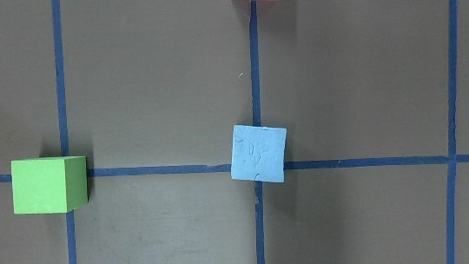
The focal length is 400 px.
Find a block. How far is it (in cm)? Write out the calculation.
Pixel: (47, 184)
Opposite edges: (48, 157), (50, 212)
Size in pixels = sqrt((50 - 48)^2 + (212 - 157)^2) = 55 px
True size: about 6.3 cm
Depth = focal length * true size / size in pixels = 400 * 6.3 / 55 = 45.8 cm
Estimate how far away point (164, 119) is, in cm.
50.2
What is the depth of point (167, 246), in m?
0.51
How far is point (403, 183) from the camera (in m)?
0.50
